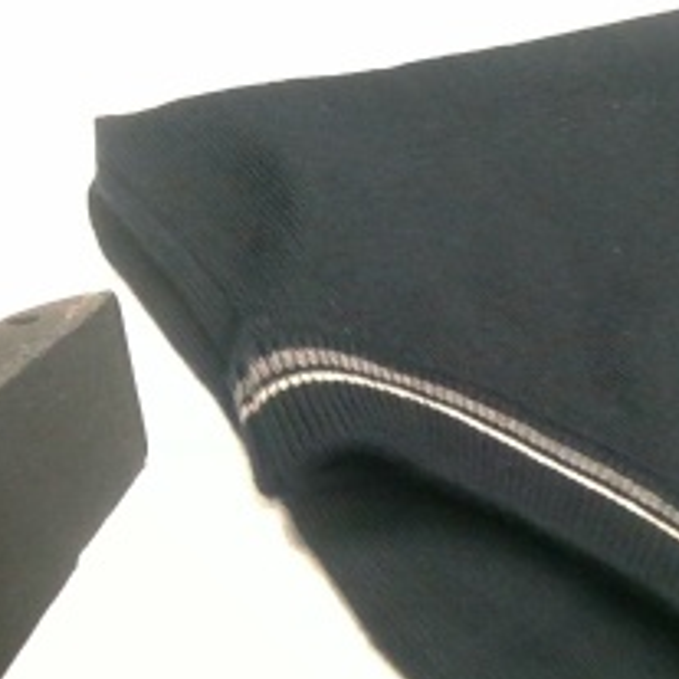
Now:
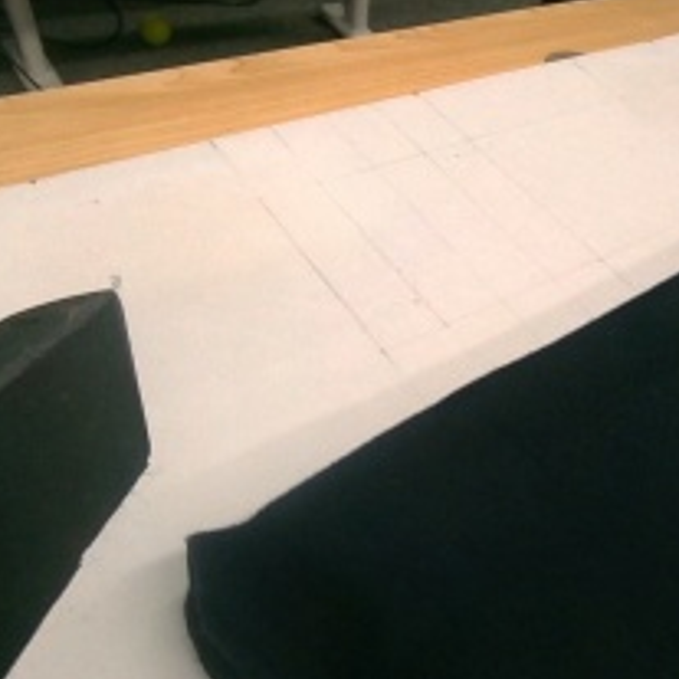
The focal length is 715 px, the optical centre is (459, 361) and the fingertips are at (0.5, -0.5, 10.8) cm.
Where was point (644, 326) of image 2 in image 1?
[609, 46]
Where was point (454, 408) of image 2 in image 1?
[397, 74]
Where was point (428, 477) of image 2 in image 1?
[363, 121]
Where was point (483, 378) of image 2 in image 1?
[430, 60]
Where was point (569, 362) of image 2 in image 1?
[523, 60]
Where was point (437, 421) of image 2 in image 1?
[379, 79]
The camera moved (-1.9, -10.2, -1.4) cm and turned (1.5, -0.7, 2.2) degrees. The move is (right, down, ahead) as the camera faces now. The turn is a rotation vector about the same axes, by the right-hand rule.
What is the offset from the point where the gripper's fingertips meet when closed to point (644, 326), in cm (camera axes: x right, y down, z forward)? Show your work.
In image 1: (609, 46)
Lens distortion: small
Without the rotation = (609, 46) rotated by (-1.5, 0.7, -2.2) degrees = (605, 62)
Shift in y = 62 − 326 = -264 px
Pixels from centre = 62 − 361 = -299 px
Depth = (focal length × move down − pixels from centre × move ahead) / shift = (715 × (-10.2) − (-299) × (-1.4)) / (-264) = (-7293 − 418.6) / (-264) = -7711.6 / (-264) = 29.2 cm
Right of the camera = (x − centre x) × depth / focal length = (644 − 459) × 29.2 / 715 = 7.6 cm
Down from the camera = (y − centre y) × depth / focal length = (326 − 361) × 29.2 / 715 = -1.4 cm
Offset = (right, down, depth) − fingertips = (7.6, -1.4, 29.2) − (0.5, -0.5, 10.8) = (7.1, -0.9, 18.4) cm
Between the fingers? no
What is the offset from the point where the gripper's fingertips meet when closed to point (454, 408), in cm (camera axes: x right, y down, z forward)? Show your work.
In image 1: (397, 74)
Lens distortion: small
Without the rotation = (397, 74) rotated by (-1.5, 0.7, -2.2) degrees = (396, 98)
Shift in y = 98 − 408 = -310 px
Pixels from centre = 98 − 361 = -263 px
Depth = (focal length × move down − pixels from centre × move ahead) / shift = (715 × (-10.2) − (-263) × (-1.4)) / (-310) = (-7293 − 368.2) / (-310) = -7661.2 / (-310) = 24.7 cm
Right of the camera = (x − centre x) × depth / focal length = (454 − 459) × 24.7 / 715 = -0.2 cm
Down from the camera = (y − centre y) × depth / focal length = (408 − 361) × 24.7 / 715 = 1.6 cm
Offset = (right, down, depth) − fingertips = (-0.2, 1.6, 24.7) − (0.5, -0.5, 10.8) = (-0.7, 2.1, 13.9) cm
Between the fingers? no
